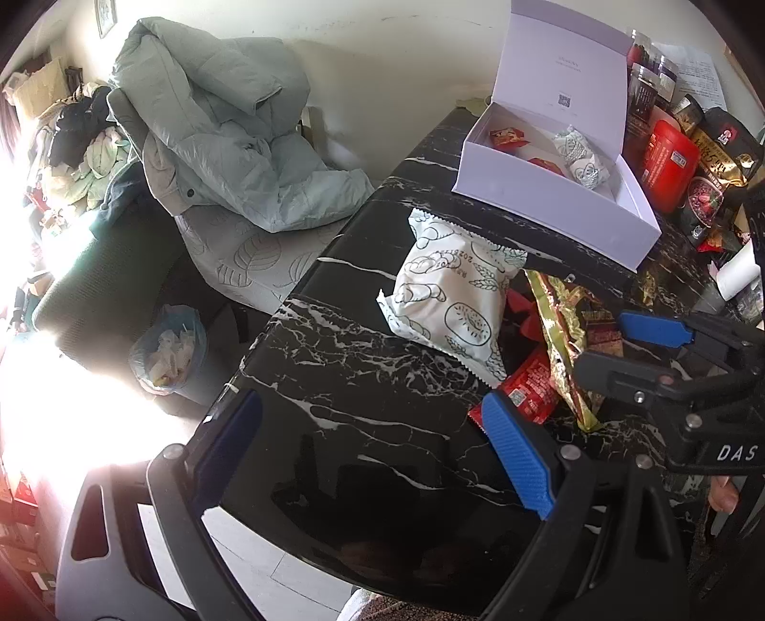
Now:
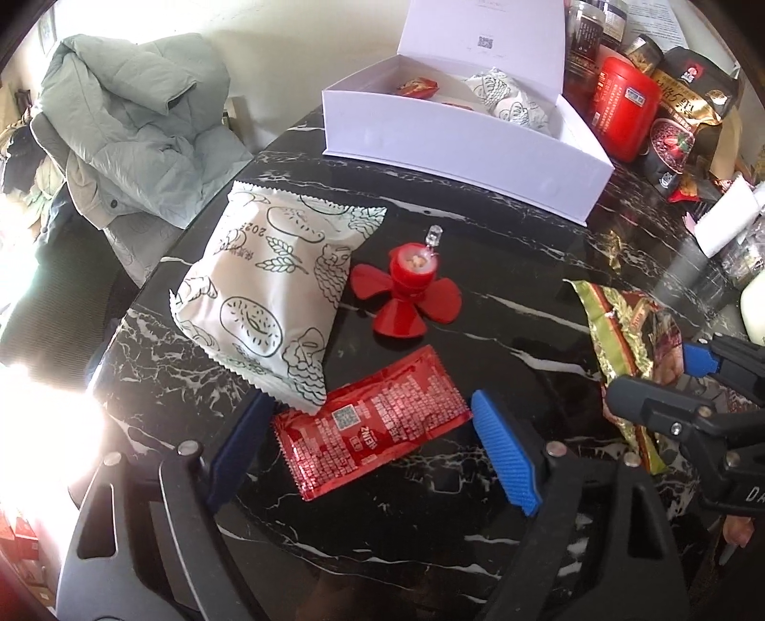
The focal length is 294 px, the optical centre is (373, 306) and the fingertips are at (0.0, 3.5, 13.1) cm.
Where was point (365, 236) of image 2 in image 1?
[518, 270]
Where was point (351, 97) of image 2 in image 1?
[482, 152]
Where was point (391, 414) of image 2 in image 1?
[540, 388]
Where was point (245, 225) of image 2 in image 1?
[458, 251]
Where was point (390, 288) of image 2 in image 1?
[528, 308]
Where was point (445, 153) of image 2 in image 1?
[547, 209]
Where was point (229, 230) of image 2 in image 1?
[438, 252]
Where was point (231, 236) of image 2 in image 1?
[447, 257]
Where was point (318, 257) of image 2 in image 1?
[501, 282]
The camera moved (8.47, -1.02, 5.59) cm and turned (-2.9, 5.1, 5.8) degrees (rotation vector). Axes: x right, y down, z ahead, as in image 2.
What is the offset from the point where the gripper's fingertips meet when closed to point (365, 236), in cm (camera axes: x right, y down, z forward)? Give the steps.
Match in image 1: (518, 270)
Lens distortion: too large to triangulate
Depth ≈ 13.8 cm
Right of the camera = (x - centre x) · depth / focal length = (365 - 373) · 13.8 / 294 = -0.4 cm
Down from the camera = (y - centre y) · depth / focal length = (236 - 306) · 13.8 / 294 = -3.3 cm
From the fingertips = (right, down, depth) - fingertips = (-0.4, -3.3, 13.8) - (0.0, 3.5, 13.1) = (-0.4, -6.8, 0.7) cm
Would the fingertips close on that exact spot? no
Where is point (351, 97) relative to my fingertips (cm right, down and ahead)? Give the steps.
Match in image 1: (482, 152)
Lens distortion: too large to triangulate
Depth ≈ 17.2 cm
Right of the camera ≈ -1.6 cm
Down from the camera ≈ -15.0 cm
From the fingertips = (right, down, depth) - fingertips = (-1.6, -15.0, 17.2) - (0.0, 3.5, 13.1) = (-1.6, -18.5, 4.1) cm
Would the fingertips close on that exact spot? no
